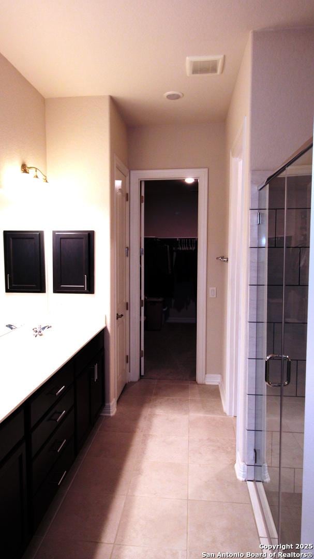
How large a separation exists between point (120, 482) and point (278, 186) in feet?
6.71

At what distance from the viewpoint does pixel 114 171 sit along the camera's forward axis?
10.0ft

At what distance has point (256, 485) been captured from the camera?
7.29ft

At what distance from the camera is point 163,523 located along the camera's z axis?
1.94m

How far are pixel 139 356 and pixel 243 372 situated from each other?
1.91 m

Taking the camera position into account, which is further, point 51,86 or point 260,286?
point 51,86

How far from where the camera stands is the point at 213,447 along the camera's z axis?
2.68m

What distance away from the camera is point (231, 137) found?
9.93 ft

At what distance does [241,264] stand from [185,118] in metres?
1.83

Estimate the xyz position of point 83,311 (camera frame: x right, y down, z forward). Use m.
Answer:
(-0.64, 0.28, 3.03)

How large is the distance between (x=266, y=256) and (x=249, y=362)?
2.18 feet

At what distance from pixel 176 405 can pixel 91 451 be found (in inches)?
40.1

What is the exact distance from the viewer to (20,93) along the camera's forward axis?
2543mm

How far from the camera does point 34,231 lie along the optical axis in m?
2.87

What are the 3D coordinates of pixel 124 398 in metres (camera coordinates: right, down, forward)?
(-0.32, 1.19, 3.50)

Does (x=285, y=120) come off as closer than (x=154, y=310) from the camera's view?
Yes

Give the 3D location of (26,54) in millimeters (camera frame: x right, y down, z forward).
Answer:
(-851, -1465, 2277)

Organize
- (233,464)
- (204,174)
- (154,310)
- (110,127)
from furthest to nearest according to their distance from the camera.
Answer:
(154,310)
(204,174)
(110,127)
(233,464)

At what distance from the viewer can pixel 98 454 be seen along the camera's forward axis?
8.43ft

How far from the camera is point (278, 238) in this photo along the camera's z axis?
5.99 ft

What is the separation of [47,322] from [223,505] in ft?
6.25

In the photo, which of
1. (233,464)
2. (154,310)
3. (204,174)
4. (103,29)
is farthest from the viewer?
(154,310)

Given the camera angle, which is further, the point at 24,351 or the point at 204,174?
the point at 204,174
